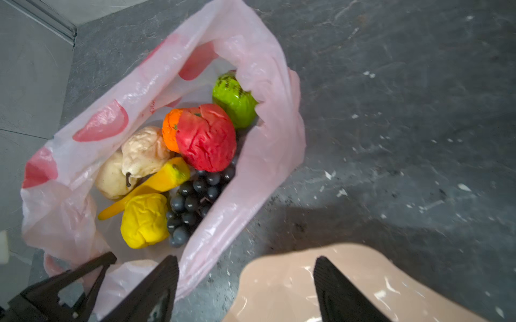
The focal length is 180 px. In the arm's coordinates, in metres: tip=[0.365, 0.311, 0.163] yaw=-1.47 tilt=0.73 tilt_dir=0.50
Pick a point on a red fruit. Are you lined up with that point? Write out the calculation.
Red fruit: pixel (206, 142)
Where the gripper would land if it went straight down: (283, 224)
Gap right in the picture ≈ -0.059 m
Gap up in the picture ≈ 0.083 m
Picture right, in the arm's axes = (cos(yaw), sin(yaw)) = (cos(-1.47), sin(-1.47)) = (0.101, -0.995)
Picture up, in the arm's axes = (-sin(yaw), cos(yaw)) = (0.995, 0.101)
Move = gap right × picture right + gap up × picture up = -0.059 × (0.101, -0.995) + 0.083 × (0.995, 0.101) = (0.077, 0.067) m
Goal = tip + move = (0.365, 0.311) + (0.077, 0.067) = (0.442, 0.378) m
Distance to move = √(0.077² + 0.067²) = 0.102 m
Lined up (within 0.02 m)? 0.102 ≥ 0.02, so no
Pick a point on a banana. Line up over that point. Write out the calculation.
Banana: pixel (167, 178)
Where the gripper would land if it went straight down: (283, 224)
Gap right in the picture ≈ -0.151 m
Gap up in the picture ≈ 0.058 m
Picture right, in the arm's axes = (cos(yaw), sin(yaw)) = (cos(-1.47), sin(-1.47)) = (0.101, -0.995)
Picture up, in the arm's axes = (-sin(yaw), cos(yaw)) = (0.995, 0.101)
Move = gap right × picture right + gap up × picture up = -0.151 × (0.101, -0.995) + 0.058 × (0.995, 0.101) = (0.042, 0.156) m
Goal = tip + move = (0.365, 0.311) + (0.042, 0.156) = (0.407, 0.467) m
Distance to move = √(0.042² + 0.156²) = 0.162 m
Lined up before moving (within 0.02 m)? 0.162 ≥ 0.02, so no
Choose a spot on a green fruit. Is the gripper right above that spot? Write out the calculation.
Green fruit: pixel (234, 100)
Where the gripper would land if it went straight down: (283, 224)
Gap right in the picture ≈ -0.040 m
Gap up in the picture ≈ 0.135 m
Picture right, in the arm's axes = (cos(yaw), sin(yaw)) = (cos(-1.47), sin(-1.47)) = (0.101, -0.995)
Picture up, in the arm's axes = (-sin(yaw), cos(yaw)) = (0.995, 0.101)
Move = gap right × picture right + gap up × picture up = -0.040 × (0.101, -0.995) + 0.135 × (0.995, 0.101) = (0.130, 0.053) m
Goal = tip + move = (0.365, 0.311) + (0.130, 0.053) = (0.495, 0.364) m
Distance to move = √(0.130² + 0.053²) = 0.140 m
Lined up (within 0.02 m)? 0.140 ≥ 0.02, so no
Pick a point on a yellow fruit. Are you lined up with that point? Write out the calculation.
Yellow fruit: pixel (144, 220)
Where the gripper would land if it went straight down: (283, 224)
Gap right in the picture ≈ -0.176 m
Gap up in the picture ≈ 0.006 m
Picture right, in the arm's axes = (cos(yaw), sin(yaw)) = (cos(-1.47), sin(-1.47)) = (0.101, -0.995)
Picture up, in the arm's axes = (-sin(yaw), cos(yaw)) = (0.995, 0.101)
Move = gap right × picture right + gap up × picture up = -0.176 × (0.101, -0.995) + 0.006 × (0.995, 0.101) = (-0.012, 0.176) m
Goal = tip + move = (0.365, 0.311) + (-0.012, 0.176) = (0.353, 0.487) m
Distance to move = √((-0.012)² + 0.176²) = 0.176 m
Lined up (within 0.02 m)? 0.176 ≥ 0.02, so no
